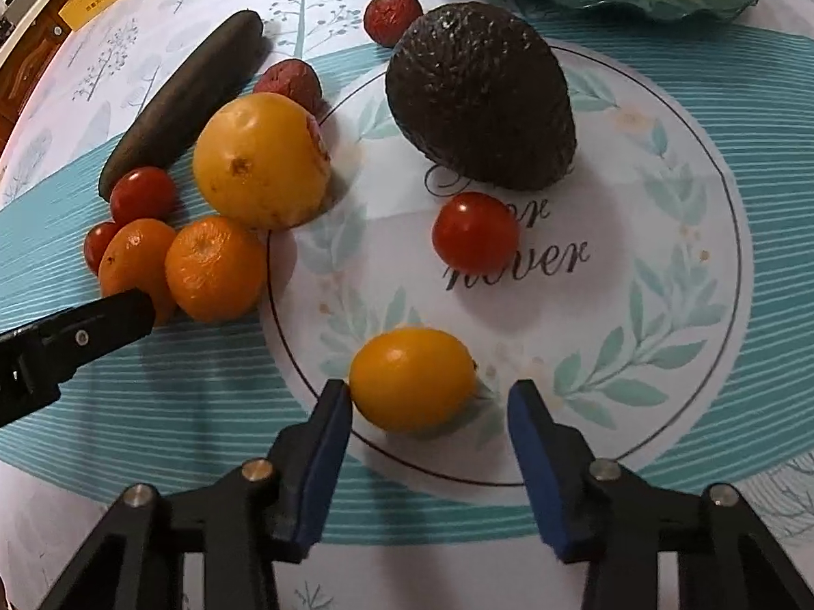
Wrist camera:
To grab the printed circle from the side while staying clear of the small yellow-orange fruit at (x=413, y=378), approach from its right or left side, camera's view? right
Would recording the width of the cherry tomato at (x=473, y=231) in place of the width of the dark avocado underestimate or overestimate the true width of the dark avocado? underestimate
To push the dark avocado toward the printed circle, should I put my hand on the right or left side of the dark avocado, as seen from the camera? left
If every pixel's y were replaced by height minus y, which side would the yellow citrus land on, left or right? left
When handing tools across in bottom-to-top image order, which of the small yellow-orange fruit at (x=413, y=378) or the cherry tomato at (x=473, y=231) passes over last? the cherry tomato
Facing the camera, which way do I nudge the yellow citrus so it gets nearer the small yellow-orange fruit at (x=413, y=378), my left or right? left
